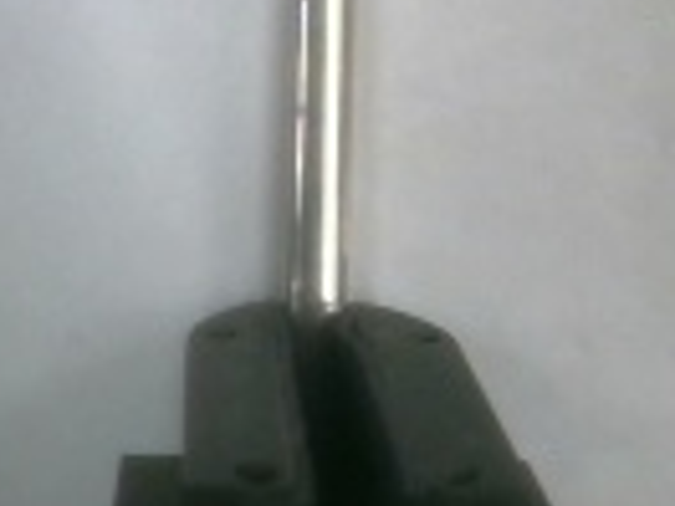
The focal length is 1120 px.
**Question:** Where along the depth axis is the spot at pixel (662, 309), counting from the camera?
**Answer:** That's 0.111 m.

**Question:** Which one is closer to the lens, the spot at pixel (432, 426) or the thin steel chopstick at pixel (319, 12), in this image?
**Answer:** The spot at pixel (432, 426), I think.

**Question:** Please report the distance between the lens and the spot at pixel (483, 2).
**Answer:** Close to 0.106 m.

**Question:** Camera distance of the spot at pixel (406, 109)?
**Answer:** Around 0.106 m.

